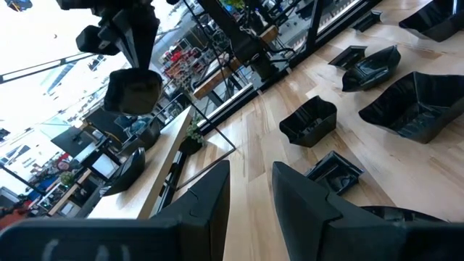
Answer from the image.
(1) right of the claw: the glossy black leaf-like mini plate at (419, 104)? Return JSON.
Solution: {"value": true}
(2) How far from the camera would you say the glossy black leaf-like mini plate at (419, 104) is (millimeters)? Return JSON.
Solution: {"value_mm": 306}
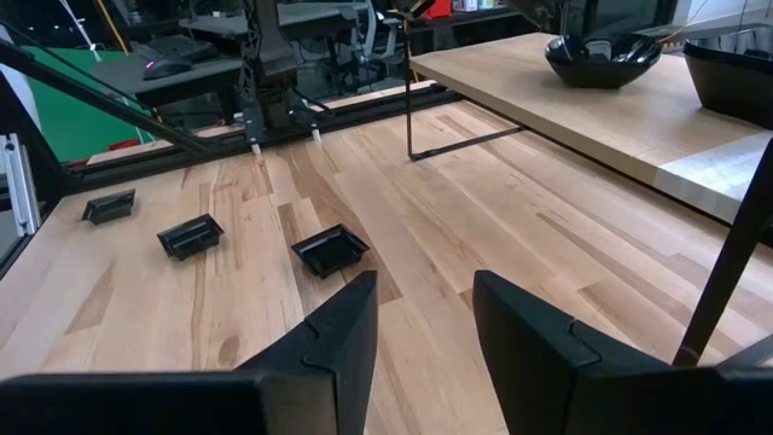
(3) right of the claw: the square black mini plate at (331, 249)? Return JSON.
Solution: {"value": false}
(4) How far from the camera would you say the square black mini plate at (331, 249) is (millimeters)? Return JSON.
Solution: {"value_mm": 404}
